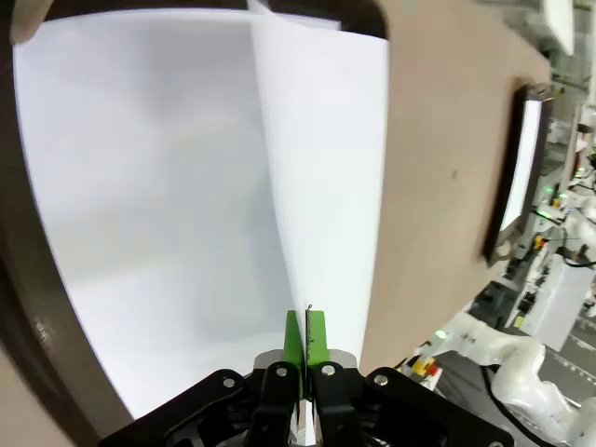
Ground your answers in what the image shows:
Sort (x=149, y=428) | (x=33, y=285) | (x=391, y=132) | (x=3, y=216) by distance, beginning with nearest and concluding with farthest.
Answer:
1. (x=149, y=428)
2. (x=3, y=216)
3. (x=33, y=285)
4. (x=391, y=132)

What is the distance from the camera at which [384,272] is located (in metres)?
0.388

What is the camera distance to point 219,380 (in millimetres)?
94

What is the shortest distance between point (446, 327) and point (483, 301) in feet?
12.194

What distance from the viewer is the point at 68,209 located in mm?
154

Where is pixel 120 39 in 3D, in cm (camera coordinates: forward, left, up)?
(13.8, 8.9, 9.6)

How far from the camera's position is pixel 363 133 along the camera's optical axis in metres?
0.274

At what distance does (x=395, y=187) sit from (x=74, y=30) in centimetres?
31.1

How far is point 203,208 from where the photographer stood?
207mm

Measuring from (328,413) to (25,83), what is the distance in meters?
0.188

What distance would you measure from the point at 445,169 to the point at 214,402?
398 millimetres

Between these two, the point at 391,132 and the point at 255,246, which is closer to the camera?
the point at 255,246

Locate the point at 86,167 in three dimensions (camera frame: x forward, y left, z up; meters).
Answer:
(0.152, 0.110, 0.032)

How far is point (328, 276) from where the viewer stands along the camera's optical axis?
317mm

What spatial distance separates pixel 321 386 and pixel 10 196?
172mm

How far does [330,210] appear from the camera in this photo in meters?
0.284

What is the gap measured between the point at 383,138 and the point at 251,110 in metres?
0.145

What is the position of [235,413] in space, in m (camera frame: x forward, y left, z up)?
(0.091, 0.018, -0.057)

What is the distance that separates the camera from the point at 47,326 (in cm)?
16.0

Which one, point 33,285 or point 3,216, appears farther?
point 33,285

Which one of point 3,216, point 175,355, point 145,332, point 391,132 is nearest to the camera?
point 3,216

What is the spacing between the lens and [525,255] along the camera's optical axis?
6.698 feet

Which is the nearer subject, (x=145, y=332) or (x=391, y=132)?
(x=145, y=332)
